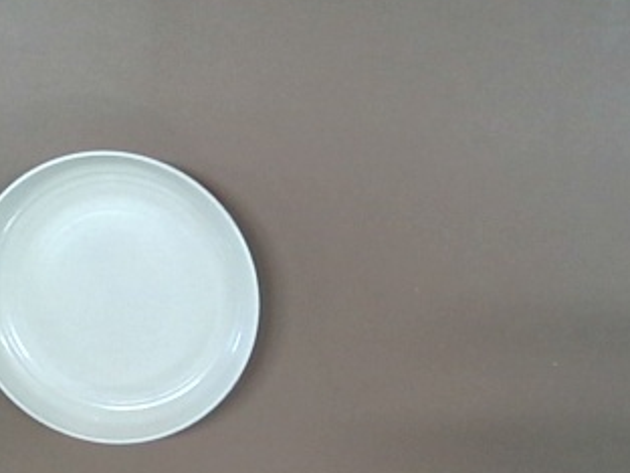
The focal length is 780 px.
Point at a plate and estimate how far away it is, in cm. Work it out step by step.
Pixel: (110, 275)
Edge pixels: (112, 152), (112, 441)
Span in the image = 441 − 152 = 289 px
True span ≈ 20.0 cm
Depth = focal length × true span ÷ span in the image = 780 × 20.0 ÷ 289 = 54.0 cm
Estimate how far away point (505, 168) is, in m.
0.506
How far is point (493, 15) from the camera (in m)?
0.484
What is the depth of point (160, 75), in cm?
50.8
